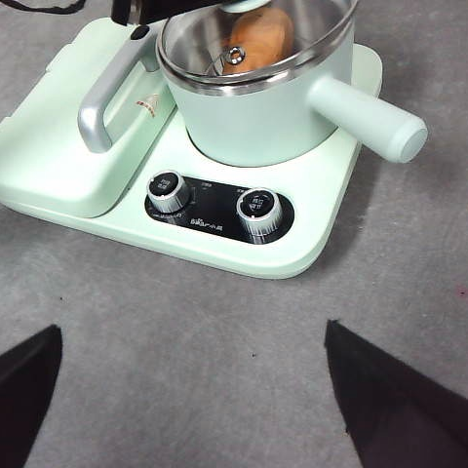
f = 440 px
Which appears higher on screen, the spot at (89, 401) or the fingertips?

The fingertips.

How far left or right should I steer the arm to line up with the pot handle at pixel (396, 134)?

12.6 cm right.

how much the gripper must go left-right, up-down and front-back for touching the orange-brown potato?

5.6 cm right, then 9.5 cm up, then 27.7 cm forward.

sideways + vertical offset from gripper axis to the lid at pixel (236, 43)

3.4 cm right, then 8.6 cm up.

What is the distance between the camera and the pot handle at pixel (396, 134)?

27.5 cm.

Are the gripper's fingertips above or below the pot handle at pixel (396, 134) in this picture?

Below.

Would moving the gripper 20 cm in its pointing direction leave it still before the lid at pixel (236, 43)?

Yes.

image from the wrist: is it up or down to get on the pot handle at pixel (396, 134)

Up.

